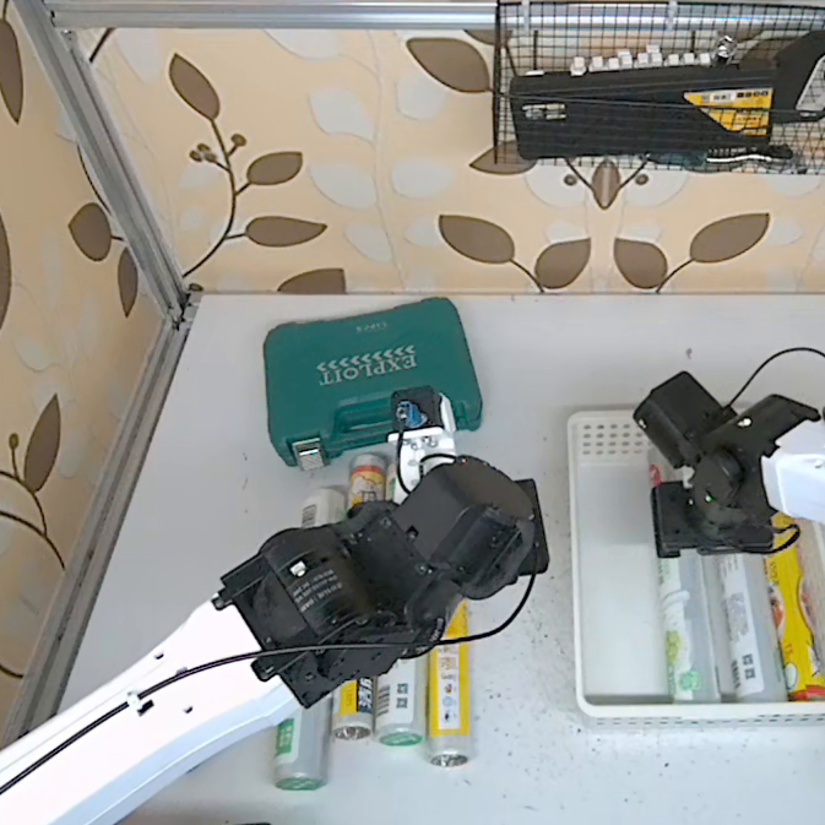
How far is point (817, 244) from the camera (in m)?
1.20
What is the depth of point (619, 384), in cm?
112.9
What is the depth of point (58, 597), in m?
1.01
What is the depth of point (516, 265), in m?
1.23
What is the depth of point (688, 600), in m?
0.90
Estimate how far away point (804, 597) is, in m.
0.91
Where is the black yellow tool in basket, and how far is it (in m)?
(736, 102), 0.829 m
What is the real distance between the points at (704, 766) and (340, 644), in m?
0.52
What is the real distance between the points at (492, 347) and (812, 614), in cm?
52.2
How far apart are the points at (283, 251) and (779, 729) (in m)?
0.84
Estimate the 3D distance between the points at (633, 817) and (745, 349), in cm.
59.1
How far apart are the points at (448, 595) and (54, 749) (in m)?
0.21
